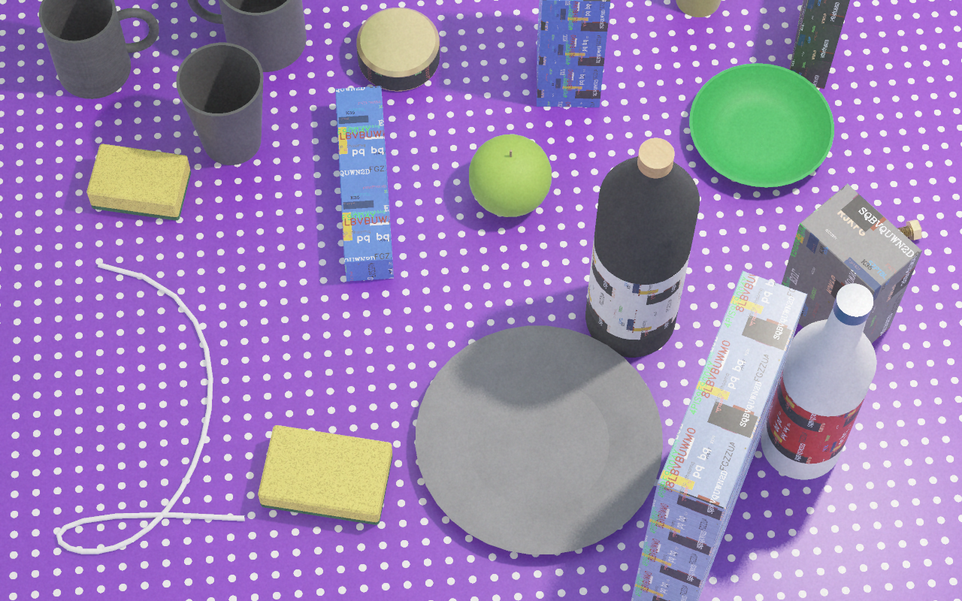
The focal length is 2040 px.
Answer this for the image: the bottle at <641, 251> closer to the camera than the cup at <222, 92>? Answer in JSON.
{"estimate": true}
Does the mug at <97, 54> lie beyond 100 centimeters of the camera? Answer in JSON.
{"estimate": true}
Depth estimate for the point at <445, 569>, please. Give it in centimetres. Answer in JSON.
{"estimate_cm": 187}
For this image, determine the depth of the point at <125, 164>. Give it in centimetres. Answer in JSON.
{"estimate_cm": 202}
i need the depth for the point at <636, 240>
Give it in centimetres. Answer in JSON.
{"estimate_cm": 175}
